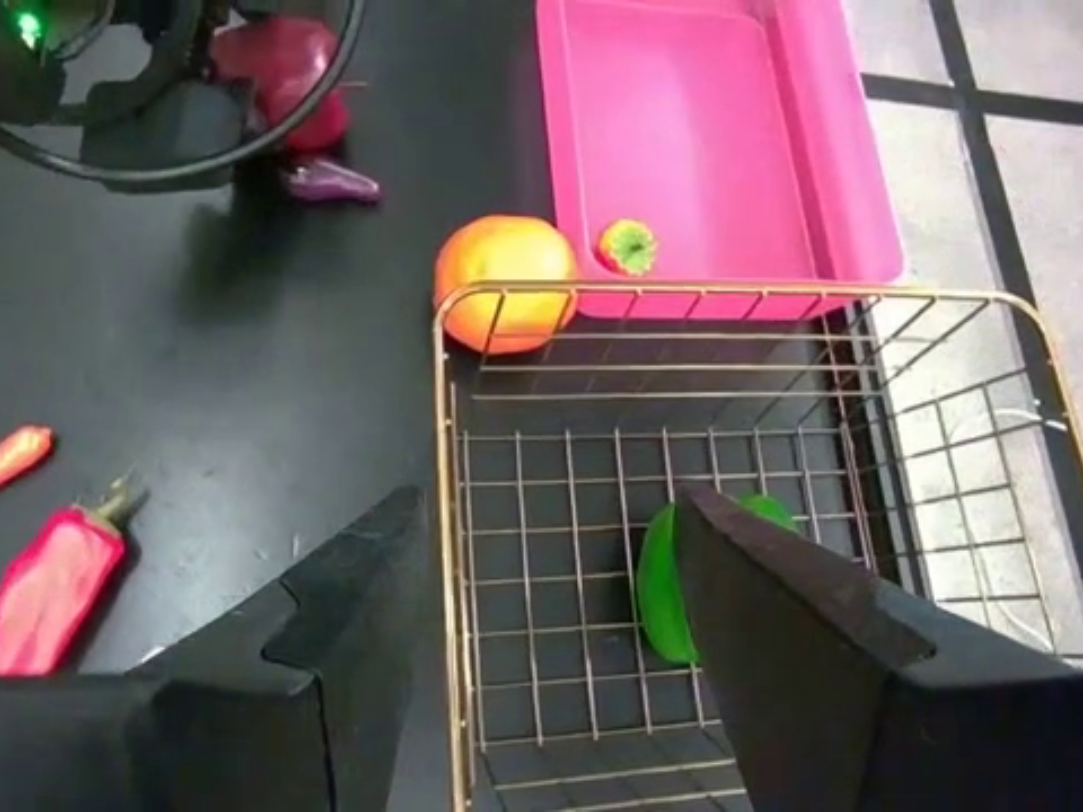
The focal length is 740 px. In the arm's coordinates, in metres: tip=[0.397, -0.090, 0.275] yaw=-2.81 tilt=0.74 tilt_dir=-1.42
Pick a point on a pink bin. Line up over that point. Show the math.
Pink bin: at (711, 136)
Where the gripper would land: (429, 633)
Gap right in the picture ≈ 0.175 m
Gap up in the picture ≈ 0.316 m
Picture right, in the arm's axes = (cos(yaw), sin(yaw)) = (cos(-2.81), sin(-2.81)) = (-0.946, -0.326)
Picture up, in the arm's axes = (-sin(yaw), cos(yaw)) = (0.326, -0.946)
Move = gap right * picture right + gap up * picture up = 0.175 * (-0.946, -0.326) + 0.316 * (0.326, -0.946) = (-0.063, -0.356) m
Target = tip + move = (0.397, -0.090) + (-0.063, -0.356) = (0.334, -0.446) m
Distance to move = sqrt((-0.063)^2 + (-0.356)^2) = 0.362 m
Lined up before the move (within 0.02 m)? 0.362 >= 0.02, so no
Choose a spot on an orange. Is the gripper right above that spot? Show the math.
Orange: at (506, 249)
Where the gripper would land: (429, 633)
Gap right in the picture ≈ 0.026 m
Gap up in the picture ≈ 0.174 m
Picture right, in the arm's axes = (cos(yaw), sin(yaw)) = (cos(-2.81), sin(-2.81)) = (-0.946, -0.326)
Picture up, in the arm's axes = (-sin(yaw), cos(yaw)) = (0.326, -0.946)
Move = gap right * picture right + gap up * picture up = 0.026 * (-0.946, -0.326) + 0.174 * (0.326, -0.946) = (0.032, -0.173) m
Target = tip + move = (0.397, -0.090) + (0.032, -0.173) = (0.429, -0.263) m
Distance to move = sqrt(0.032^2 + (-0.173)^2) = 0.176 m
Lined up (within 0.02 m)? 0.176 >= 0.02, so no
